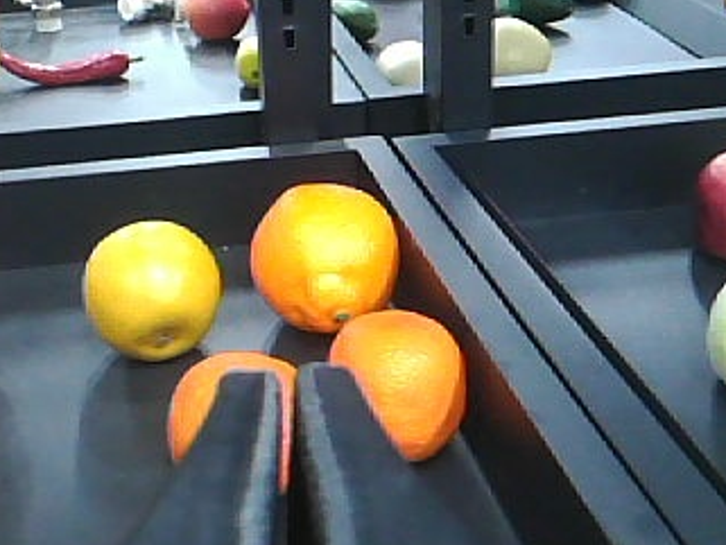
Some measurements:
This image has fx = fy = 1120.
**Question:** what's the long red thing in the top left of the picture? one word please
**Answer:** chili

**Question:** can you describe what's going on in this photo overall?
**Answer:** a dark gripper is reaching into a black tray that holds some orange fruit and a round yellow fruit. more black compartments sit around it, and there's a red chili pepper and other produce in the background.

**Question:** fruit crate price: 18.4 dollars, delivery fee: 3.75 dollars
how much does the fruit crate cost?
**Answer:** 18.4 dollars

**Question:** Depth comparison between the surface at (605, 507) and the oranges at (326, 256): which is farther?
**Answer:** oranges at (326, 256)

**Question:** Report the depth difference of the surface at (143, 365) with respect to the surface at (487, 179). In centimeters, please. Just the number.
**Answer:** -15.9

